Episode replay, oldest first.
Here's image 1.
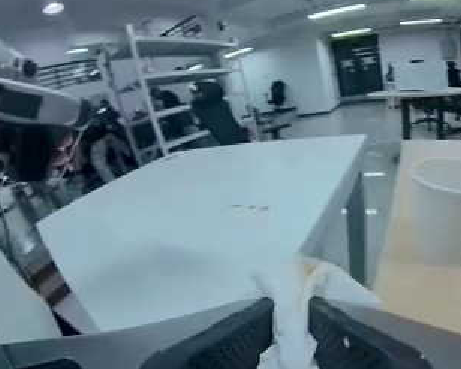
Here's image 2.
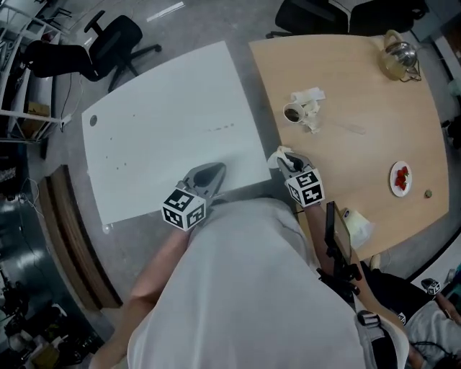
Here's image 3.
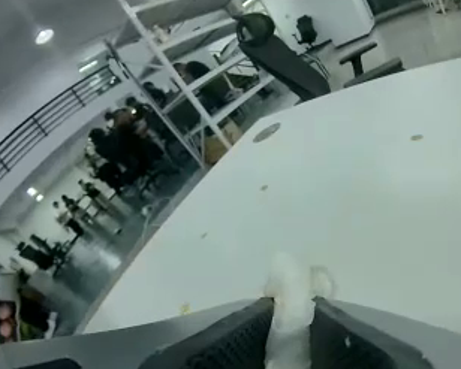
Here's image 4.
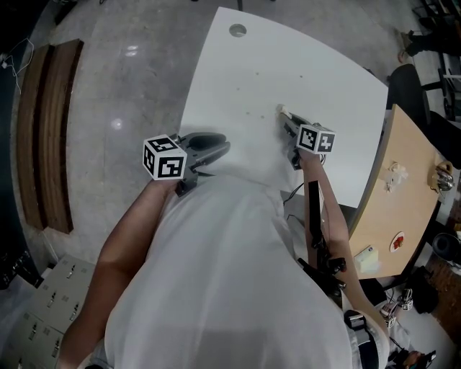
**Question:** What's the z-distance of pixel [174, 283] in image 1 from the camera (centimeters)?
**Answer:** 22 centimetres

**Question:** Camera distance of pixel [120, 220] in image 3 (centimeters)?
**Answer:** 329 centimetres

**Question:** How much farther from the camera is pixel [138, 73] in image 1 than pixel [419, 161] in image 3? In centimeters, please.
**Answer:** 217 centimetres

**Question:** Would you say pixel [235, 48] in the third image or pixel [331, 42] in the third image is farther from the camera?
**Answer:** pixel [331, 42] in the third image

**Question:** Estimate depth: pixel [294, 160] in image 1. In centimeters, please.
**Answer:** 45 centimetres

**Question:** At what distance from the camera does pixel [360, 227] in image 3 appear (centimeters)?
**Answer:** 13 centimetres

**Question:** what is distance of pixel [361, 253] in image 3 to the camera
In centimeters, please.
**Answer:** 11 centimetres

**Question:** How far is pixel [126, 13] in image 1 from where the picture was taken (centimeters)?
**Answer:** 336 centimetres

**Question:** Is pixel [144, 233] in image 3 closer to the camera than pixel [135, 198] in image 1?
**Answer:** no

